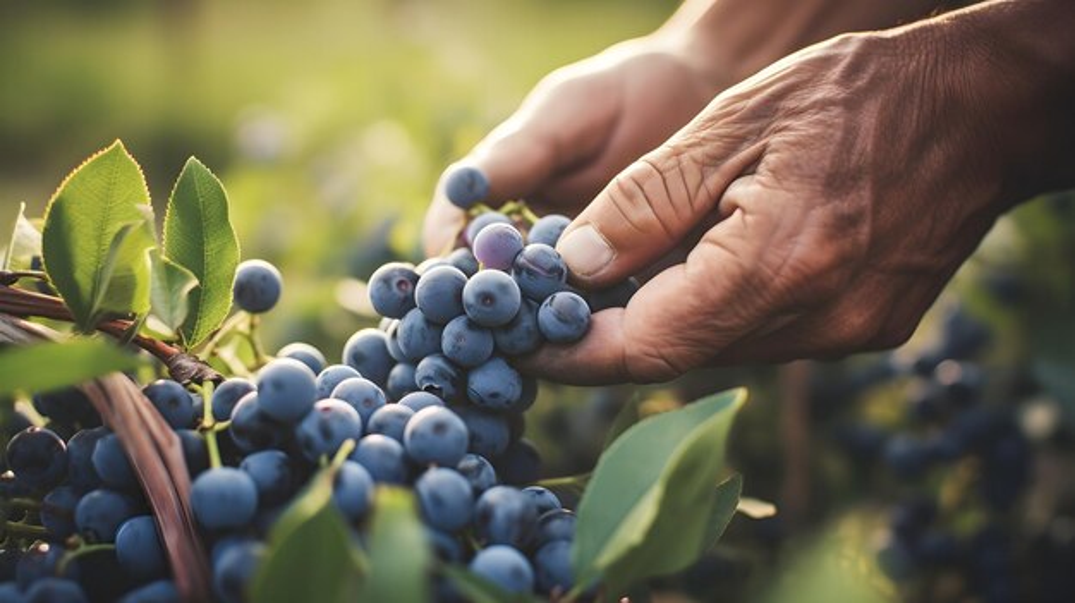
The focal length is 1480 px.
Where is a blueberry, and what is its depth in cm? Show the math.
Location: (224, 499)
Opposite edges: (191, 500), (256, 497)
Apparent span = √((256 − 191)² + (500 − 497)²) = 65 px
Physical span ≈ 1.7 cm
Depth = focal length × physical span / apparent span = 1480 × 1.7 / 65 = 38.7 cm
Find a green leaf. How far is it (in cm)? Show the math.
Location: (655, 495)
Opposite edges: (584, 584), (732, 390)
Apparent span = √((732 − 584)² + (584 − 390)²) = 244 px
Physical span ≈ 6.6 cm
Depth = focal length × physical span / apparent span = 1480 × 6.6 / 244 = 40.0 cm
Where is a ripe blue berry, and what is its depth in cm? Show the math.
Location: (285, 390)
Opposite edges: (282, 358), (291, 421)
Apparent span = √((291 − 282)² + (421 − 358)²) = 64 px
Physical span ≈ 1.8 cm
Depth = focal length × physical span / apparent span = 1480 × 1.8 / 64 = 41.6 cm
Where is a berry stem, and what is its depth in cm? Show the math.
Location: (210, 426)
Opposite edges: (205, 385), (215, 468)
Apparent span = √((215 − 205)² + (468 − 385)²) = 84 px
Physical span ≈ 2.4 cm
Depth = focal length × physical span / apparent span = 1480 × 2.4 / 84 = 42.3 cm
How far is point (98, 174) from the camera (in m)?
0.447
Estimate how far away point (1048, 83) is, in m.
0.600
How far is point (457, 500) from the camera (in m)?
0.409
